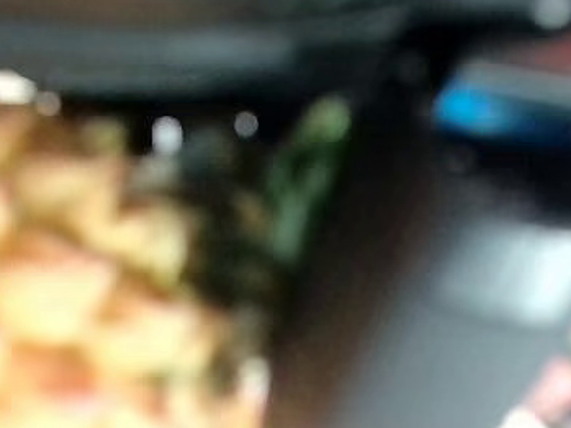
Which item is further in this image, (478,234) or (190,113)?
(190,113)

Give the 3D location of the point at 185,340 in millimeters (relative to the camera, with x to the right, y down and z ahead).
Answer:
(-16, 20, 75)

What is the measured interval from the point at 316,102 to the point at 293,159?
1.3 cm

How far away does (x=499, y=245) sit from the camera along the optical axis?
5.1cm

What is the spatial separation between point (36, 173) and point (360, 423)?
0.06 m

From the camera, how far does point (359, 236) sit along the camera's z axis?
0.06 metres

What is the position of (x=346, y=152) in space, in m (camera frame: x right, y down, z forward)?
(0.008, -0.008, 0.068)

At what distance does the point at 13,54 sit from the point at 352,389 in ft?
0.20

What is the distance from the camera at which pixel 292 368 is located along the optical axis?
0.07 m

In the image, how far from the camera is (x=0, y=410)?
6.3cm

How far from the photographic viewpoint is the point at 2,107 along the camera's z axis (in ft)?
0.26

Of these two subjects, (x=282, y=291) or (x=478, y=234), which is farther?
(x=282, y=291)

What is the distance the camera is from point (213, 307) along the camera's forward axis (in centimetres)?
7.8

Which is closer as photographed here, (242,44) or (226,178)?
(242,44)

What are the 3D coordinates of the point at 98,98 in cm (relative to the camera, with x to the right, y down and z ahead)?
(-3.1, -1.9, 8.1)

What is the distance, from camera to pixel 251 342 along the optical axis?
81 millimetres

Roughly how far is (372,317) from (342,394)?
1.4 cm

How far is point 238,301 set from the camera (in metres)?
0.08

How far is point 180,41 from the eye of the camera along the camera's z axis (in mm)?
62

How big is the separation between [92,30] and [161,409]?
0.05 metres
